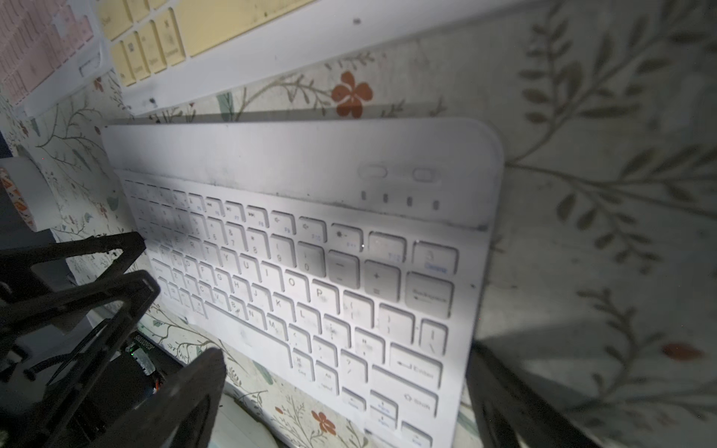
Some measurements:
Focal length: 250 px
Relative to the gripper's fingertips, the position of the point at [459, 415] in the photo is lower.
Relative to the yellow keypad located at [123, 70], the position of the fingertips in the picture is lower.
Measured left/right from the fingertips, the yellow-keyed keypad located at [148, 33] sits 97 millimetres to the left.
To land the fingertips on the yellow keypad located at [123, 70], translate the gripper 128 millimetres to the left, 95 millimetres up and 98 millimetres forward.
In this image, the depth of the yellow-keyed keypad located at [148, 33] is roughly 120 millimetres.
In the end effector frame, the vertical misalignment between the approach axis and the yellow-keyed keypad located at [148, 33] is 109 millimetres up.
